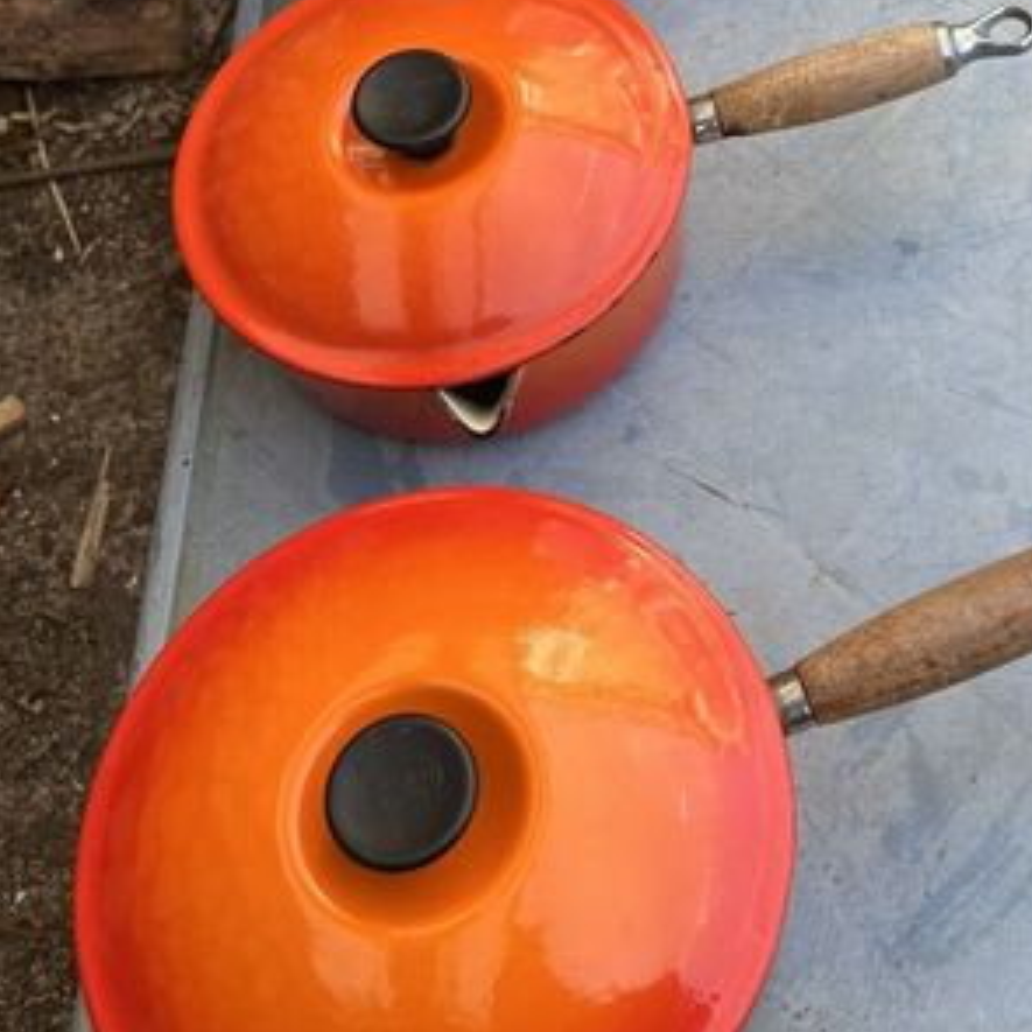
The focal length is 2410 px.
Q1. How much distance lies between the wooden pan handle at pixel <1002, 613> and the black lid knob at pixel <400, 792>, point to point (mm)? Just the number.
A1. 211

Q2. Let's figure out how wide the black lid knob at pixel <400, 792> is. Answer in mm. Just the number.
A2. 48

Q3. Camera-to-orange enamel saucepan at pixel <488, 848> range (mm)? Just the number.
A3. 739

